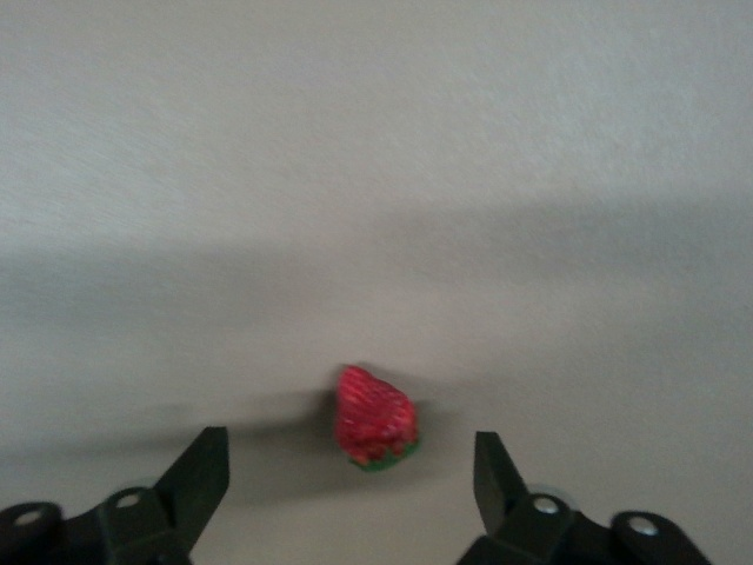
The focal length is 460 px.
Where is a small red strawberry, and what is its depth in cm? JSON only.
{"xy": [374, 426], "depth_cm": 16.2}
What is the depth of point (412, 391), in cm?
18.1
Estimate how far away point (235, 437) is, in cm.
18.1
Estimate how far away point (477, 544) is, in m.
0.086
